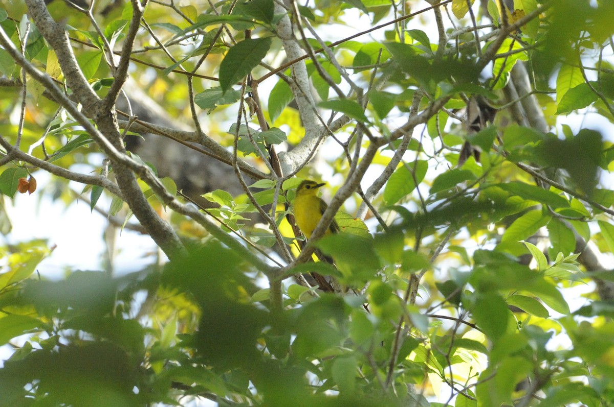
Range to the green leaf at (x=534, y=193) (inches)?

About 38.7 in from the camera.

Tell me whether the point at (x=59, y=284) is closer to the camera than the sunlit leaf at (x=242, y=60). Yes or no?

yes

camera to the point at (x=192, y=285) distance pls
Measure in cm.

Close to 66.0 cm.

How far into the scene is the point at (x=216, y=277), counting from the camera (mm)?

Close to 651 mm.

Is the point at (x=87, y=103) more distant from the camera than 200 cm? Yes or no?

no

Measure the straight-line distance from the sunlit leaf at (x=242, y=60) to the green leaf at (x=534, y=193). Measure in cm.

Straight line: 43.9 cm.

